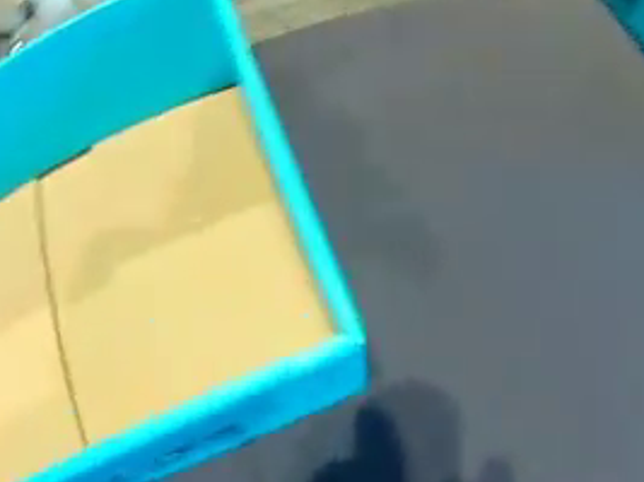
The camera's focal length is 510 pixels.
> What's nearer the camera in this picture, the spot at (469, 165) or the spot at (623, 432)?
The spot at (623, 432).
> Compute the norm of the vector from the spot at (623, 432) to the spot at (473, 456).
Around 117 millimeters.
> What is the true 3D distance from the spot at (160, 73) to the spot at (145, 442)?
Around 302 millimeters.
> What depth would a depth sensor at the camera report for the spot at (160, 73)?
Around 400 millimeters.
> Estimate depth: the spot at (473, 456).
Around 313 millimeters.
> What distance separates the spot at (145, 442) from the camera?
Around 209 millimeters.
> Is the spot at (452, 447) less than 500 millimeters away from where the picture was taken? Reply YES or NO.
YES.
